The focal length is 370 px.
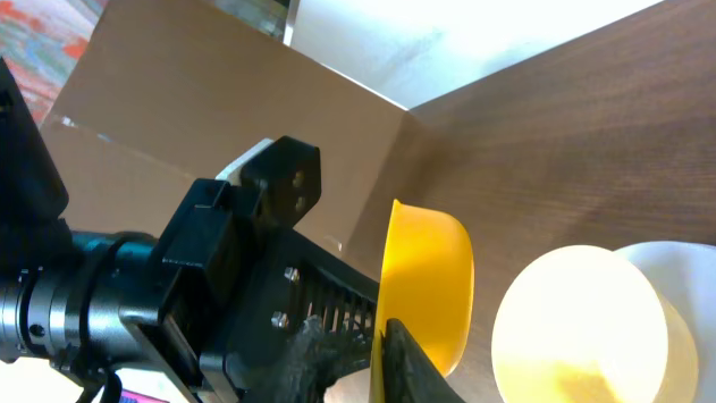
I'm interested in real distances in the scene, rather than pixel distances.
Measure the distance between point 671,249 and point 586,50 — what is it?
31.6 centimetres

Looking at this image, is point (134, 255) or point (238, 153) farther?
point (238, 153)

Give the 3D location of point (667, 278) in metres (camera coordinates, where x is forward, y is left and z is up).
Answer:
(0.226, -0.191, -0.048)

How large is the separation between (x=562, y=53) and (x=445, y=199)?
0.859ft

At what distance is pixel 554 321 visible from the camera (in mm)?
268

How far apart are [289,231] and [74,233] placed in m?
0.09

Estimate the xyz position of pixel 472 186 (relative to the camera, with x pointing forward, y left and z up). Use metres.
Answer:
(0.551, -0.171, 0.022)

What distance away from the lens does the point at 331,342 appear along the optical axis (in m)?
0.14

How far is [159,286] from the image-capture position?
113mm

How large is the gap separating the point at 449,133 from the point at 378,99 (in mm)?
313

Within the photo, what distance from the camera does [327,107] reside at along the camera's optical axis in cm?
92.8

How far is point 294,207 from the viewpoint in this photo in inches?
8.18

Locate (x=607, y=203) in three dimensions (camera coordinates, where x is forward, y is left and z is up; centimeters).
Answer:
(33.4, -22.7, -0.2)

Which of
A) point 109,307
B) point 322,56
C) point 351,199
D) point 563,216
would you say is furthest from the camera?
point 351,199

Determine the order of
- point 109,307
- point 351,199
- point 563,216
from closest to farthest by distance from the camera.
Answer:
point 109,307, point 563,216, point 351,199

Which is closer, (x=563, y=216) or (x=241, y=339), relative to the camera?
(x=241, y=339)

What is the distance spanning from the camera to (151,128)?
2.783ft

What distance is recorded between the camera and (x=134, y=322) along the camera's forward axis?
0.11 metres

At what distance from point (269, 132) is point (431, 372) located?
2.941ft

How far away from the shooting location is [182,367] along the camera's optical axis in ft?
0.44

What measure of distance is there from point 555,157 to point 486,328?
209mm

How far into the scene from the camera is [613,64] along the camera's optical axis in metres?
0.40
